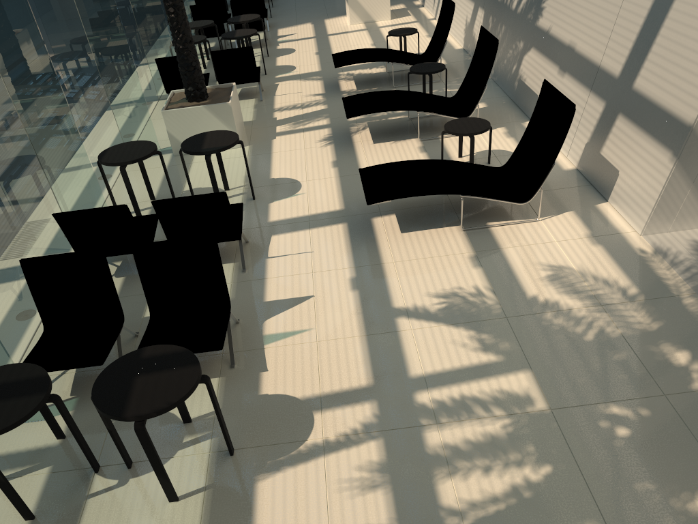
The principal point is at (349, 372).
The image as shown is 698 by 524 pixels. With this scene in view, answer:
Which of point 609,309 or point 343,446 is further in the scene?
point 609,309

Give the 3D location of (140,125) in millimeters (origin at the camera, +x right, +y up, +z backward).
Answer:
(-3047, 3618, -8695)

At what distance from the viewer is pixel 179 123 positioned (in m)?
8.53

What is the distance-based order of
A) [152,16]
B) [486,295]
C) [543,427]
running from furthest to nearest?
[152,16] > [486,295] > [543,427]

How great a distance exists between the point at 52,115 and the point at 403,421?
4691 millimetres

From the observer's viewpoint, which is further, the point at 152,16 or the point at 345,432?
the point at 152,16

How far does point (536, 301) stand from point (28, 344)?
464 cm

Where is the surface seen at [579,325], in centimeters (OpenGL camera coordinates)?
(192, 39, -494)

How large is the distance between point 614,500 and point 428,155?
18.6ft

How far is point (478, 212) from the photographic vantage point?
6584 millimetres

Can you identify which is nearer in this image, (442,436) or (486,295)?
(442,436)

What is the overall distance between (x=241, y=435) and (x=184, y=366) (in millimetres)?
798

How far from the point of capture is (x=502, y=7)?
9.79 metres

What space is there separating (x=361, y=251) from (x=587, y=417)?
2.99 m

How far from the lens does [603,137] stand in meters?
6.61

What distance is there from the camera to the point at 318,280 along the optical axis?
585 cm

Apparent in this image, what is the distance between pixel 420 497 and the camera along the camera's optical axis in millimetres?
3791

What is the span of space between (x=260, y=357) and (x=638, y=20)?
5.17 metres

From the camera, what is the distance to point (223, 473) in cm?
410

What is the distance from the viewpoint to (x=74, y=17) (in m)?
7.58

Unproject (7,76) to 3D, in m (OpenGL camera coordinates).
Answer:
(-3.23, 2.80, -5.63)

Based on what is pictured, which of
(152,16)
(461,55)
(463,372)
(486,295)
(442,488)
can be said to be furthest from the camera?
(461,55)

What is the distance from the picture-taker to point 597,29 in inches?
269
